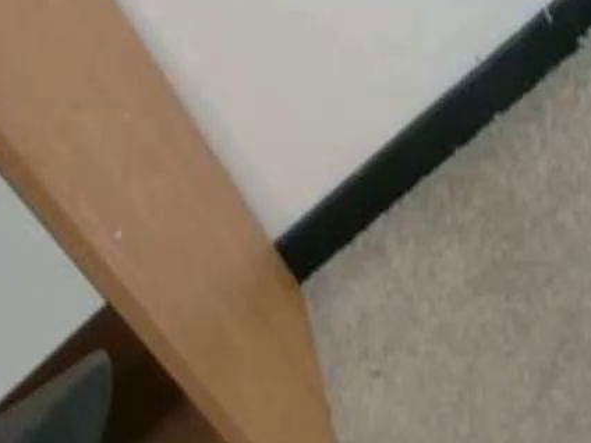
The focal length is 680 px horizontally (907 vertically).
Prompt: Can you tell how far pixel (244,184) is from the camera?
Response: about 769 mm

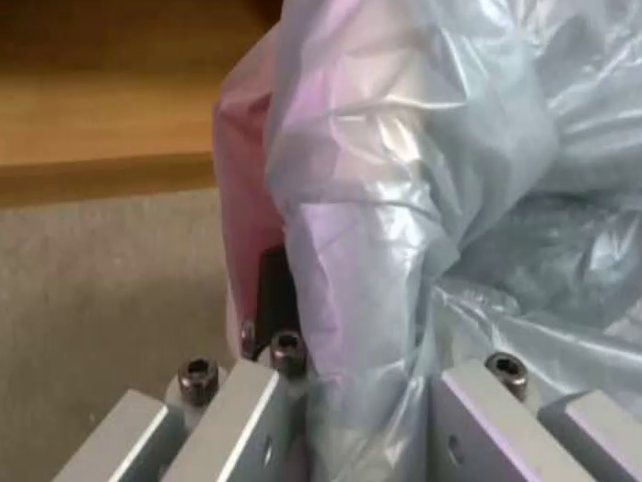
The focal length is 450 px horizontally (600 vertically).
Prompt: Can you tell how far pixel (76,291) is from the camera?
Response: about 433 mm

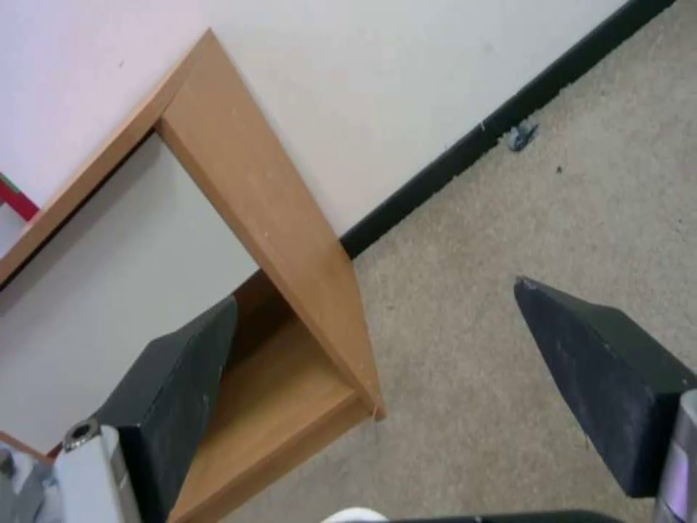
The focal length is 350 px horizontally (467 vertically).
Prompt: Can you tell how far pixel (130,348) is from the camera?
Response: about 429 mm

